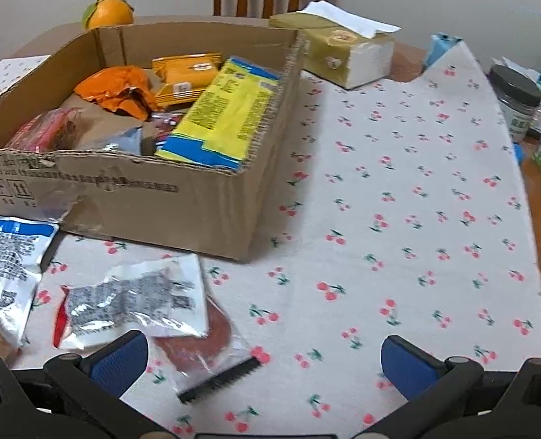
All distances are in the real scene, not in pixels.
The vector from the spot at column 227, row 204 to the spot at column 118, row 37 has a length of twelve inches.
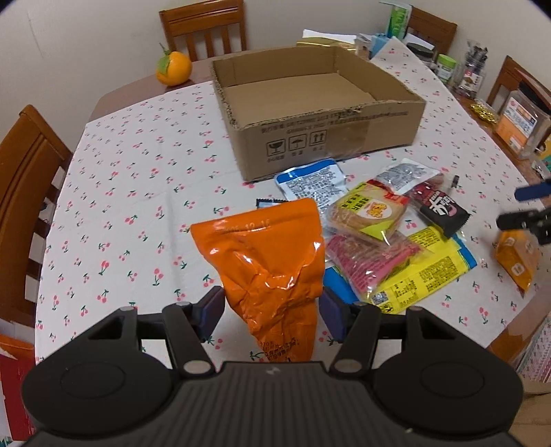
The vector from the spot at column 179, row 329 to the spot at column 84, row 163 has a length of sixteen inches.
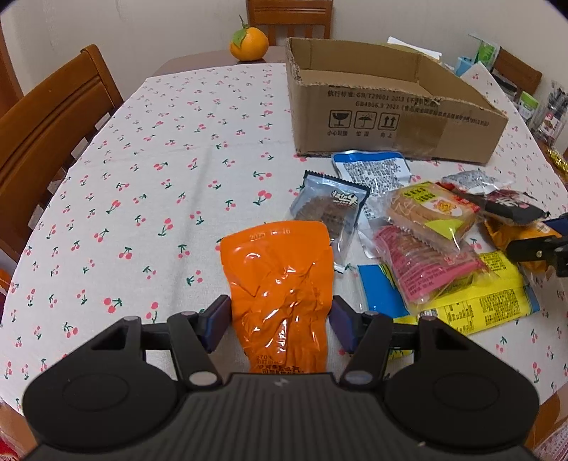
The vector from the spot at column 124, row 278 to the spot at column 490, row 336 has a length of eleven inches.
